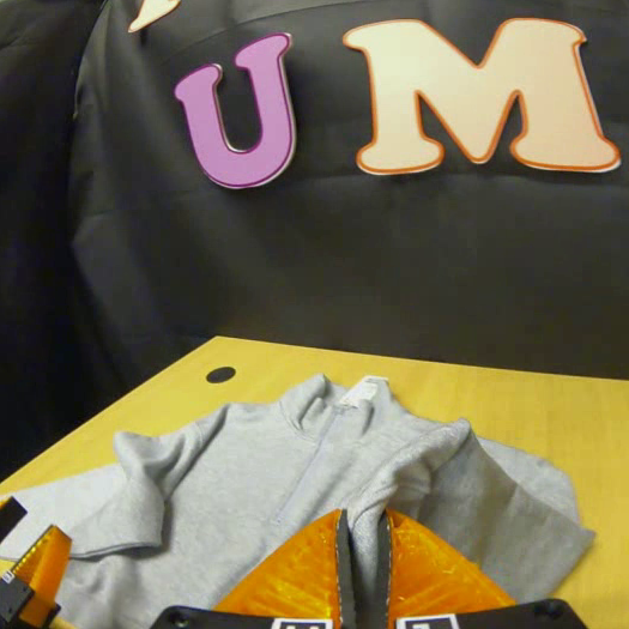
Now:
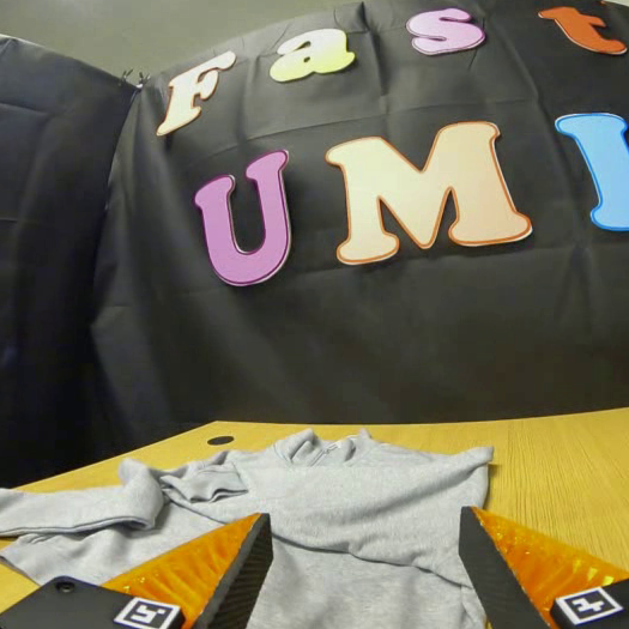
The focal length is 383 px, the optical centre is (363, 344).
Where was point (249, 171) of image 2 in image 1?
[240, 58]
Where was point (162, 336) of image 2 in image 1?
[150, 248]
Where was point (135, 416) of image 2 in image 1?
[129, 332]
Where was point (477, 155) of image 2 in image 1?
[555, 58]
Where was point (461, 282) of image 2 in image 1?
[521, 211]
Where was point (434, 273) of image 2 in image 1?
[486, 196]
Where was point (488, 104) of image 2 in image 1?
[568, 6]
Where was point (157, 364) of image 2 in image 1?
[148, 278]
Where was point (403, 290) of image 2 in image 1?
[442, 210]
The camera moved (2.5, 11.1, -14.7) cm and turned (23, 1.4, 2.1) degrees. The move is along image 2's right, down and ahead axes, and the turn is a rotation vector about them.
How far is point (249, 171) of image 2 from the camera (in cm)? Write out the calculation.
Same point in image 1: (240, 58)
Lens distortion: too large to triangulate
Estimated depth ≈ 80.0 cm
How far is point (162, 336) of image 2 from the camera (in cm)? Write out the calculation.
Same point in image 1: (150, 248)
Lens distortion: too large to triangulate
Estimated depth ≈ 97.3 cm
